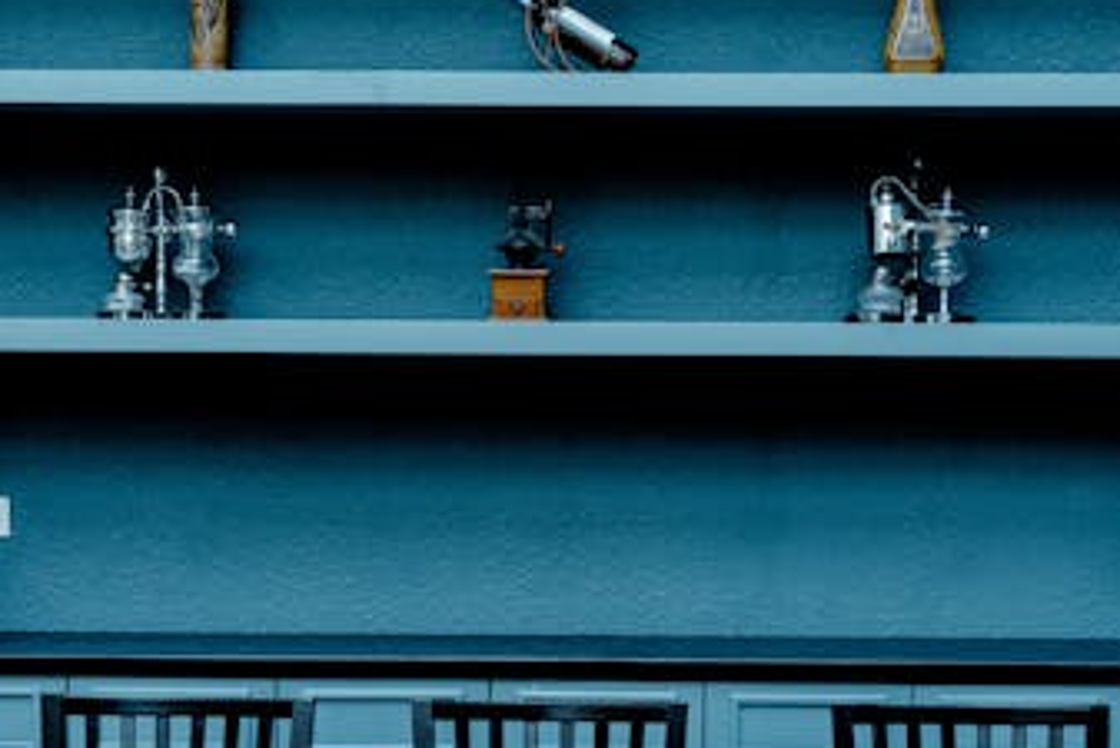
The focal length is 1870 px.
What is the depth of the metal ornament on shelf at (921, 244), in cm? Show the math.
Edges: (918, 163), (918, 324)
True size ~ 32.8 cm
Size in pixels = 324 - 163 = 161 px
Depth = focal length * true size / size in pixels = 1870 * 32.8 / 161 = 381.0 cm
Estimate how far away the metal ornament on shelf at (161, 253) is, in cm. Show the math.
Edges: (159, 168), (159, 319)
True size ~ 31.0 cm
Size in pixels = 319 - 168 = 151 px
Depth = focal length * true size / size in pixels = 1870 * 31.0 / 151 = 383.9 cm
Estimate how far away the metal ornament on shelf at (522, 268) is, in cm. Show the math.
Edges: (540, 199), (514, 321)
True size ~ 24.9 cm
Size in pixels = sqrt((540 - 514)**2 + (321 - 199)**2) = 125 px
Depth = focal length * true size / size in pixels = 1870 * 24.9 / 125 = 372.5 cm
